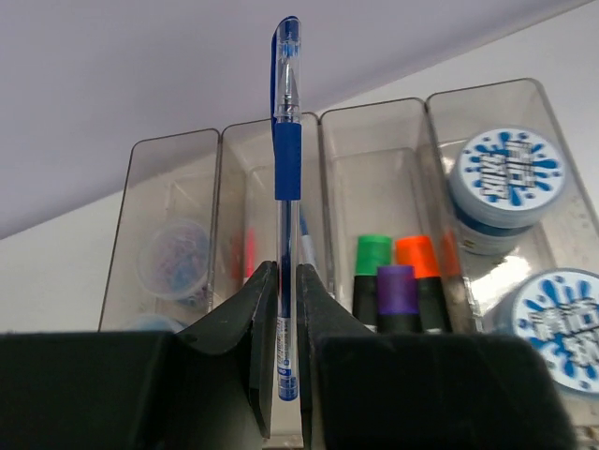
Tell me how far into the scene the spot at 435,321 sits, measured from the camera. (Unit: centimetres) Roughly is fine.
24

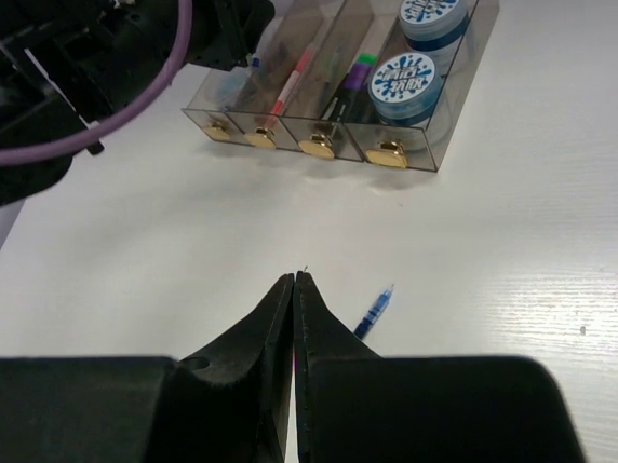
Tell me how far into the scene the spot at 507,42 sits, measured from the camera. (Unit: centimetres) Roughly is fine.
44

